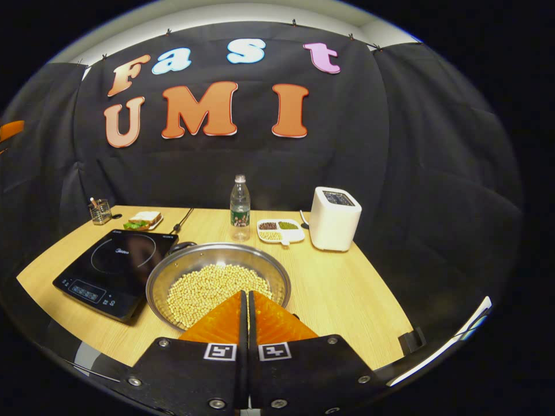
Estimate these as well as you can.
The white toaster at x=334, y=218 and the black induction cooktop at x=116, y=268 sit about 61.3 centimeters from each other.
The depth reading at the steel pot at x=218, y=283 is 36.5 centimeters.
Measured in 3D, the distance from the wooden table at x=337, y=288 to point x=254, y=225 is 42.9 centimeters.
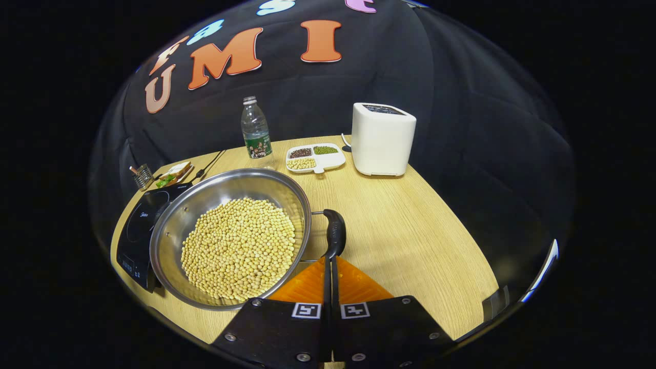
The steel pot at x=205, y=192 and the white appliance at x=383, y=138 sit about 39.3 centimeters from each other.
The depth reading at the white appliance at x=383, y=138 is 31.4 centimeters.
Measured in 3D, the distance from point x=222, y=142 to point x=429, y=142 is 103.5 centimeters.
